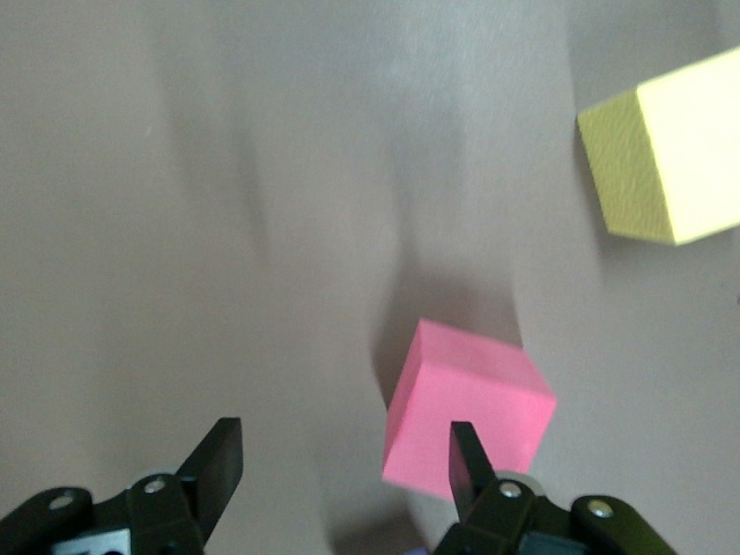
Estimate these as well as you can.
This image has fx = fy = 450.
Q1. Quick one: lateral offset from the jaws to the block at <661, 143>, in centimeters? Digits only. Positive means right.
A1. 11.7

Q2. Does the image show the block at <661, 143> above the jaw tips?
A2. yes

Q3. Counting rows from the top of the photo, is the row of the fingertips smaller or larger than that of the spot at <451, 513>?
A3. smaller

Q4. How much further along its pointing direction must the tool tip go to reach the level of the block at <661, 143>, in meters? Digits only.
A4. 0.010

